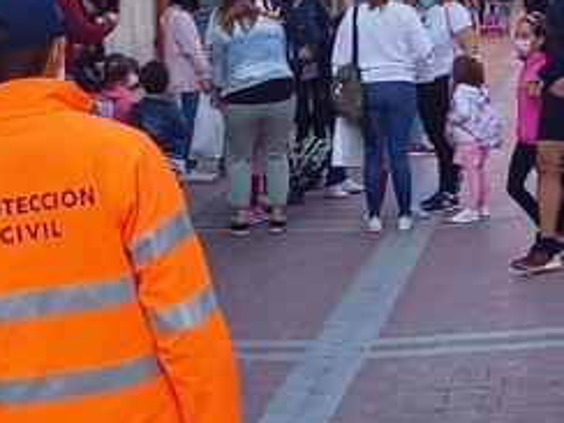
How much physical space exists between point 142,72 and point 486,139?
231 cm

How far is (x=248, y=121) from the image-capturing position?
1271cm

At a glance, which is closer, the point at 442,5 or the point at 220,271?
the point at 220,271

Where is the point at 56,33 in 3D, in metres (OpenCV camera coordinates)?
(-0.48, -0.38, 4.22)

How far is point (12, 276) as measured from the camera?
406 cm

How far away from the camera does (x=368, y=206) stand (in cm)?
1309

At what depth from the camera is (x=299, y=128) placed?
15151mm

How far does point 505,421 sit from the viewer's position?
7.87m

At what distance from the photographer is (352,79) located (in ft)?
41.6

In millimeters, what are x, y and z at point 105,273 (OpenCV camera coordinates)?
(-362, 128, 4052)

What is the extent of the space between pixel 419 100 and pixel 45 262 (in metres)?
9.96

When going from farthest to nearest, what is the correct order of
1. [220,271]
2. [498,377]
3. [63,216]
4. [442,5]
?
[442,5]
[220,271]
[498,377]
[63,216]

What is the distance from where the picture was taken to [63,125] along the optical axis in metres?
4.11

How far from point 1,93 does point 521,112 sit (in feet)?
25.4

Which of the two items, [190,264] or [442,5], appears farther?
[442,5]

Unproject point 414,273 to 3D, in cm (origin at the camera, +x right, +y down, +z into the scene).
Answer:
(77, 36, 1146)

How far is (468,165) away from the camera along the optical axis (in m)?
13.1

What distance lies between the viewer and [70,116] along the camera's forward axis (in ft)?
13.6

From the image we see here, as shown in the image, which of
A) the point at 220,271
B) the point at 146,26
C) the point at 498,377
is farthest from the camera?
the point at 146,26

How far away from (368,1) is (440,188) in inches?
66.9

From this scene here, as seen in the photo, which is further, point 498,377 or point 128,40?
point 128,40

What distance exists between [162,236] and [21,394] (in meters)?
0.44

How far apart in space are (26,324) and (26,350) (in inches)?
2.1
